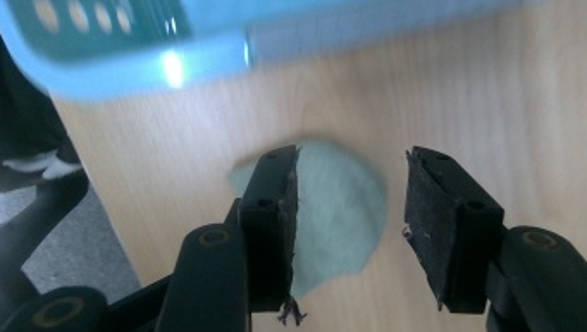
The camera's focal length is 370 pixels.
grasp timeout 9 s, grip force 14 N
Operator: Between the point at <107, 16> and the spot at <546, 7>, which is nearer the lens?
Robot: the point at <107, 16>
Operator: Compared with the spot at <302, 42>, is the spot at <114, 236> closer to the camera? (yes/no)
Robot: no
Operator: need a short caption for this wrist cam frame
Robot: Open gripper above a wooden table
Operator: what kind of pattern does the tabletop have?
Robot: It has a light wood grain pattern.
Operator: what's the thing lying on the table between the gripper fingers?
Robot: It's a flat, pale grey-green piece that looks like cloth.
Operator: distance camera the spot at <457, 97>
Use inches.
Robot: roughly 7.5 inches
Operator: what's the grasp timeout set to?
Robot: 9 s
